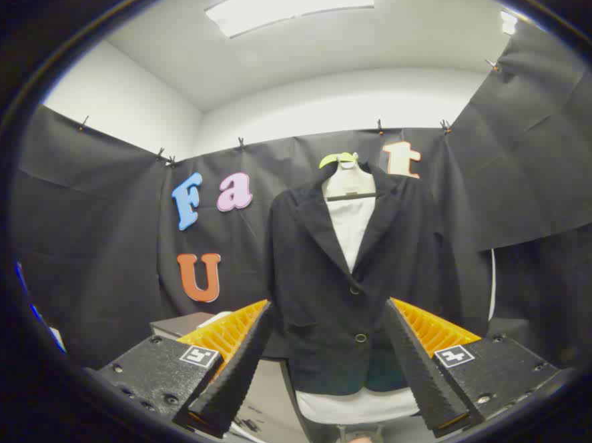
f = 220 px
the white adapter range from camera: Not found.
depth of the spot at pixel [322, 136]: 41.6 inches.
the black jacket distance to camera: 16.4 inches.
